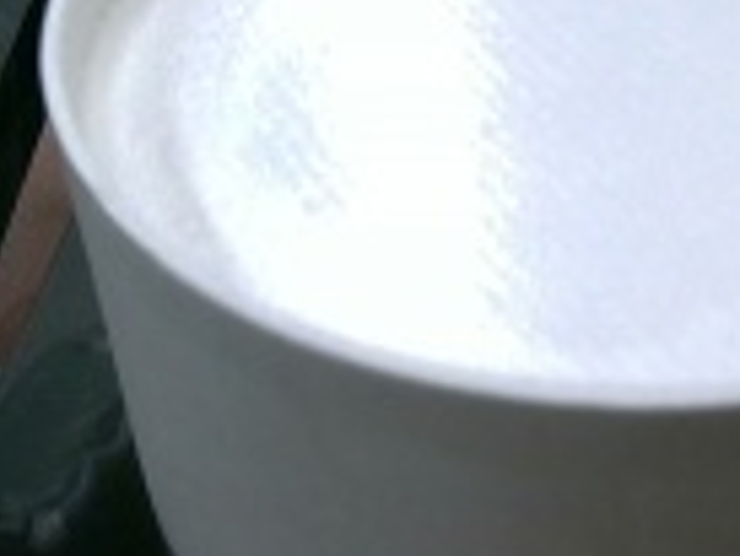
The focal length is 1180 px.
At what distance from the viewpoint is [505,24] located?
0.067m

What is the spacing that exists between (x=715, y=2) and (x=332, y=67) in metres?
0.022

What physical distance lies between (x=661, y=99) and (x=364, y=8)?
0.018 metres

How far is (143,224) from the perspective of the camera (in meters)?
0.054

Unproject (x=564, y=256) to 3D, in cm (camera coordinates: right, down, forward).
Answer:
(1.0, -0.1, 5.7)

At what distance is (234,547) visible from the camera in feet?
0.205

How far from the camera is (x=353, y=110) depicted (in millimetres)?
63

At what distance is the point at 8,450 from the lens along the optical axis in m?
0.077

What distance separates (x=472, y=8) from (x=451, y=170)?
0.041ft

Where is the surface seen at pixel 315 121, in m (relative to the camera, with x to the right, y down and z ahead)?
(-0.003, -0.008, 0.063)

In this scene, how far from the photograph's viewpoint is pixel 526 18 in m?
0.067

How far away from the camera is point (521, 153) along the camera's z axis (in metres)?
0.061

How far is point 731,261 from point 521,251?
10mm

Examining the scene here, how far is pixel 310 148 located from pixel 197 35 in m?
0.011

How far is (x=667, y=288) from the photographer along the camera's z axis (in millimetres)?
55

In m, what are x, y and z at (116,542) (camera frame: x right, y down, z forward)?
(-0.016, 0.017, 0.076)

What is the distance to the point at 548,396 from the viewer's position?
46mm
